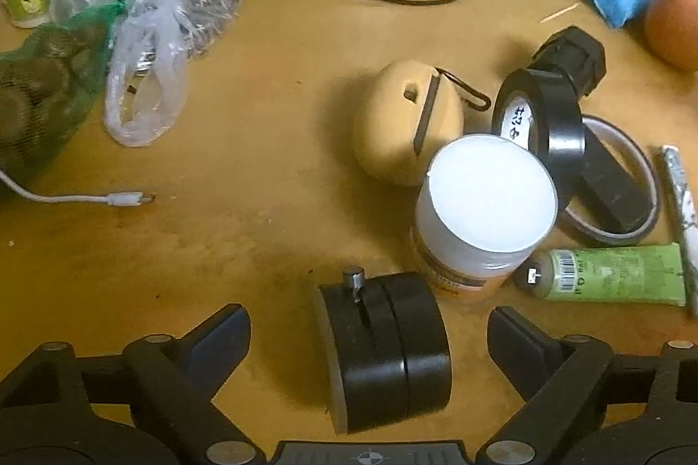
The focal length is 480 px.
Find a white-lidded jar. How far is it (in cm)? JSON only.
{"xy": [485, 214], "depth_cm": 16.2}
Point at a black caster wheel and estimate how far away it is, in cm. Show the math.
Location: (386, 347)
Edges: (326, 355), (446, 339)
Span in the image = √((446 - 326)² + (355 - 339)²) = 121 px
Actual span ≈ 3.9 cm
Depth = focal length × actual span / span in the image = 480 × 3.9 / 121 = 15.5 cm
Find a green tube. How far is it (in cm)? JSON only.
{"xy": [609, 284], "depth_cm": 19.9}
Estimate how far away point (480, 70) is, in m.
0.273
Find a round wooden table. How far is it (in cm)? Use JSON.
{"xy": [182, 265], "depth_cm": 20.6}
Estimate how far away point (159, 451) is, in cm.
6.3
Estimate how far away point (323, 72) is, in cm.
26.2
